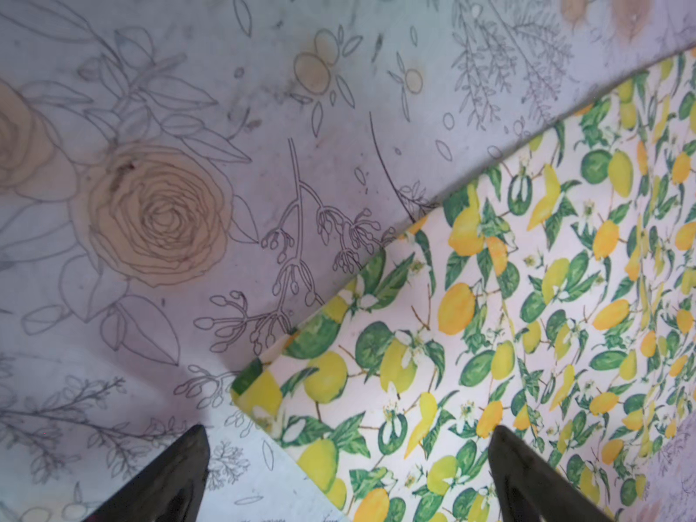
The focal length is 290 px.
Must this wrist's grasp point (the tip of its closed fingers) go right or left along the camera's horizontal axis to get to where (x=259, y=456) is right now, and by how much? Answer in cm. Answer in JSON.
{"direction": "left", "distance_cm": 3.6}

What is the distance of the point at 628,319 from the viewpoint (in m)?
0.222

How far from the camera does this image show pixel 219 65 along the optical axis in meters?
0.089

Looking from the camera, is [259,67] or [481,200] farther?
[481,200]

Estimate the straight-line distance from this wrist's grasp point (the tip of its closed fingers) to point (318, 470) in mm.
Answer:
40

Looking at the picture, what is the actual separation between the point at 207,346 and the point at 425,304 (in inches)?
3.58

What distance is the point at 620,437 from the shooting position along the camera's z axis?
0.831 feet

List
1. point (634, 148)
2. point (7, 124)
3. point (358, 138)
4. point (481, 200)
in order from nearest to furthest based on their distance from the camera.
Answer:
1. point (7, 124)
2. point (358, 138)
3. point (481, 200)
4. point (634, 148)

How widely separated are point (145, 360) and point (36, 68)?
0.077m

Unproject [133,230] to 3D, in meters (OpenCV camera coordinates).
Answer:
(-0.063, -0.008, 0.087)

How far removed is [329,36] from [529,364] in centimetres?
19.4

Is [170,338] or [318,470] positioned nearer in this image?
[170,338]

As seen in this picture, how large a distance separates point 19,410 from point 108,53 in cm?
9.4

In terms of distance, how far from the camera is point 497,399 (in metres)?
0.170

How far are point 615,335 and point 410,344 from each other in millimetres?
196

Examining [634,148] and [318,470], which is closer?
[318,470]

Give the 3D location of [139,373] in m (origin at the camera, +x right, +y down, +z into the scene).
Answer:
(-0.066, 0.033, 0.092)

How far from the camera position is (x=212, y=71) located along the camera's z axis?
8.9cm

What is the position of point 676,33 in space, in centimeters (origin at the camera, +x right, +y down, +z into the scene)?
(21.0, -13.6, 18.8)

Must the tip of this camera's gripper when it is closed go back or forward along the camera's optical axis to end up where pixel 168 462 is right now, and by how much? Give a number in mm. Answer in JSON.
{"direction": "back", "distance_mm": 19}

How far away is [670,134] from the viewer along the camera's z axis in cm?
20.3

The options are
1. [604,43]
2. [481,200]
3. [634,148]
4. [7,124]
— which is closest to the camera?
[7,124]

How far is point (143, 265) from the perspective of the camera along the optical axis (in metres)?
0.089

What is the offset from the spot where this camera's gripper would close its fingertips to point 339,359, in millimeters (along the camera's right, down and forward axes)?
(-5, -16, 24)

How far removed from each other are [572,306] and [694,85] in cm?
17.6

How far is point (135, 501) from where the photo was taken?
2.51 inches

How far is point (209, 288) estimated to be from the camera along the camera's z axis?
0.097 m
